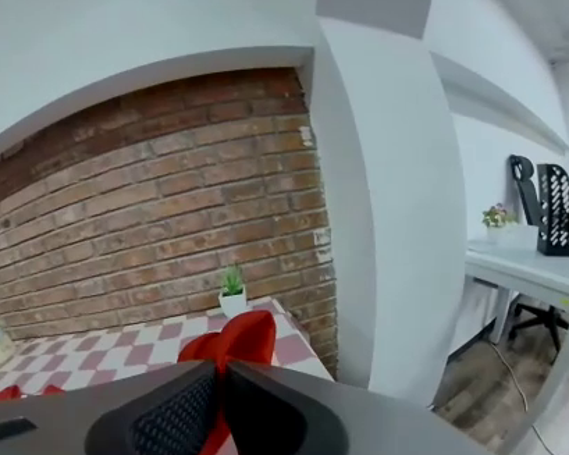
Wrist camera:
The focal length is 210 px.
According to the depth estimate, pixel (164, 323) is 19.6 inches from the camera.
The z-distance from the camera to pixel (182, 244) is 21.4 inches.
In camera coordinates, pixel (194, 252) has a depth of 21.8 inches.
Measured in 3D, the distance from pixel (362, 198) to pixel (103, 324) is 33.2 inches.
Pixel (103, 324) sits 18.0 inches from the camera.
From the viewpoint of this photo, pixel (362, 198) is 20.7 inches away.
